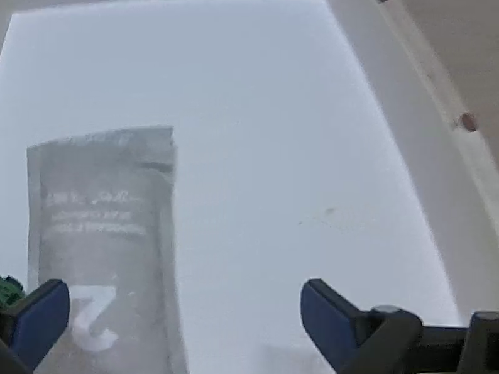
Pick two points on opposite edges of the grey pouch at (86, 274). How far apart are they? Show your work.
Actual span ≈ 6.8 cm
Opposite edges: (29, 279), (173, 268)
Apparent span = √((173 - 29)² + (279 - 268)²) = 144 px
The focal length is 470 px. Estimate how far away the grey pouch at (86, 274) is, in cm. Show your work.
Depth = focal length · actual span / apparent span = 470 · 6.8 / 144 = 22.2 cm
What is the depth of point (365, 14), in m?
0.30
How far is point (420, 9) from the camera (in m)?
0.38
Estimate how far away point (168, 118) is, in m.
0.28
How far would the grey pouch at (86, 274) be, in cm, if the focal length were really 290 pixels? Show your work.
Depth = focal length · actual span / apparent span = 290 · 6.8 / 144 = 13.7 cm
